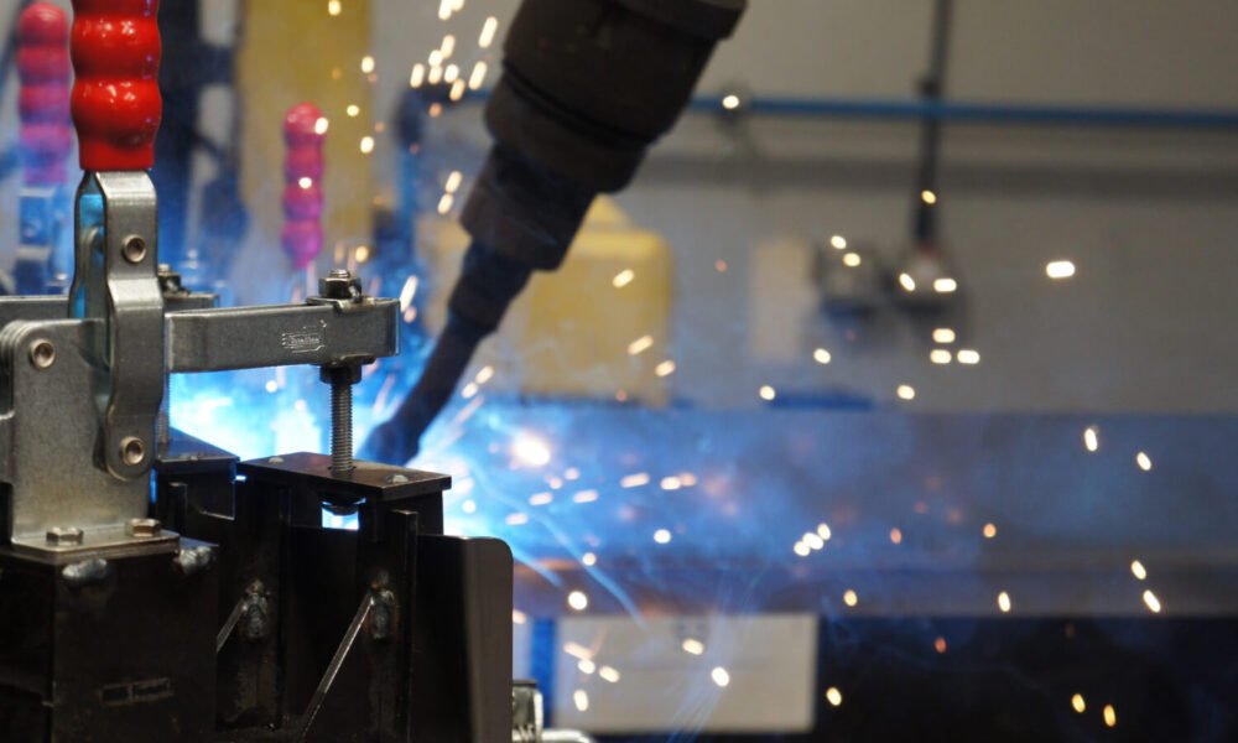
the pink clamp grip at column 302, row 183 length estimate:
0.09 m
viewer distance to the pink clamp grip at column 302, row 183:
1.33 m
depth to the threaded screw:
0.88 m
